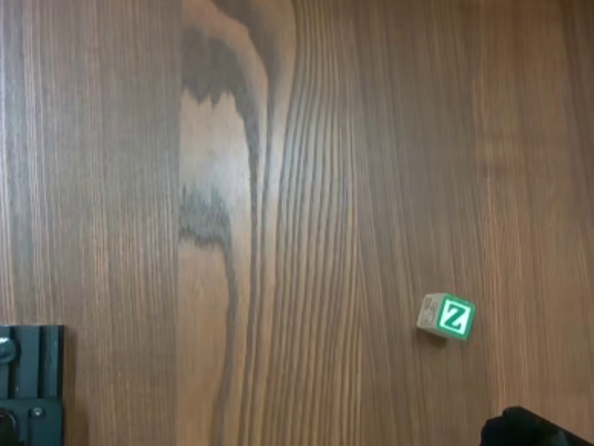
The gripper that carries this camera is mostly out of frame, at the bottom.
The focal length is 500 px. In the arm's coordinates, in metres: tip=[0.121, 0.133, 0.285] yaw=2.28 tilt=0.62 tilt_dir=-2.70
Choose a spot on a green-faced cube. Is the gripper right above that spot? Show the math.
Green-faced cube: pixel (446, 318)
Spot straight below the gripper: (184, 352)
Error right in the image ≈ 0.205 m
Error up in the image ≈ 0.028 m
Image right, in the arm's axes = (cos(yaw), sin(yaw)) = (cos(2.28), sin(2.28)) = (-0.651, 0.759)
Image up, in the arm's axes = (-sin(yaw), cos(yaw)) = (-0.759, -0.651)
Move = error right × image right + error up × image up = 0.205 × (-0.651, 0.759) + 0.028 × (-0.759, -0.651) = (-0.155, 0.137) m
Goal = tip + move = (0.121, 0.133) + (-0.155, 0.137) = (-0.034, 0.270) m
Distance to move = √((-0.155)² + 0.137²) = 0.207 m
Lined up (within 0.02 m)? 0.207 ≥ 0.02, so no
